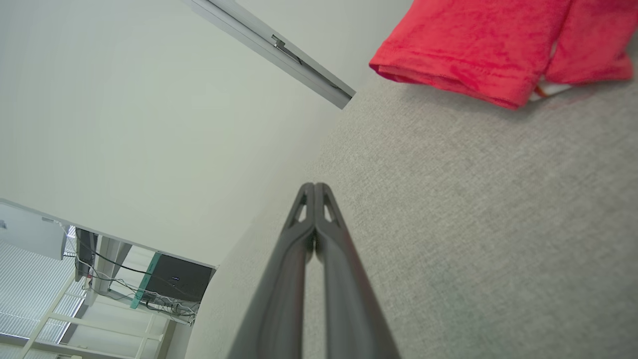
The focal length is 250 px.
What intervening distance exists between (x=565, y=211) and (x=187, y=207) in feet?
3.299

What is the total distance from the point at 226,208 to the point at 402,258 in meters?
0.866

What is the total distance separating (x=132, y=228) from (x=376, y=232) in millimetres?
1116

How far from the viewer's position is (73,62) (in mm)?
595

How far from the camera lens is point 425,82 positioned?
0.576 ft

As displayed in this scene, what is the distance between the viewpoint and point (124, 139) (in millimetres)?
733

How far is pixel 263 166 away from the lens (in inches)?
31.94

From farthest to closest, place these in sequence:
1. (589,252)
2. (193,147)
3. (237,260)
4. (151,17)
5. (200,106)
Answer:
(193,147) > (200,106) > (151,17) > (237,260) > (589,252)

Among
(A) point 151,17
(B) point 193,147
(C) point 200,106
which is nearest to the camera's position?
(A) point 151,17

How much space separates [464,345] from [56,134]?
3.512 ft

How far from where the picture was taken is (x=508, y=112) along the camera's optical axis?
14.5 cm

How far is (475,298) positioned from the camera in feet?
0.392

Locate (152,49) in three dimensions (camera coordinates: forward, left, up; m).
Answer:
(0.587, 0.402, 0.313)

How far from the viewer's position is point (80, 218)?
92.7 cm

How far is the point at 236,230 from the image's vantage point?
3.312 feet

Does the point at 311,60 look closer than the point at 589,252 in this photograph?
No

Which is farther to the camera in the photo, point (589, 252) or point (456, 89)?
point (456, 89)

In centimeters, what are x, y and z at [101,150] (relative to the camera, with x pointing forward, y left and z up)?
(75.4, 68.0, 8.3)

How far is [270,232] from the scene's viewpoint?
1.269 feet

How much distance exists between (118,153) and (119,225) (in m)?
0.368

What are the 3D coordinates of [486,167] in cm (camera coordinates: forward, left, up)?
(14.3, -10.0, 0.6)

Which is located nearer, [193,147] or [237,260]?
[237,260]

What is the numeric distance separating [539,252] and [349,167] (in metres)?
0.183
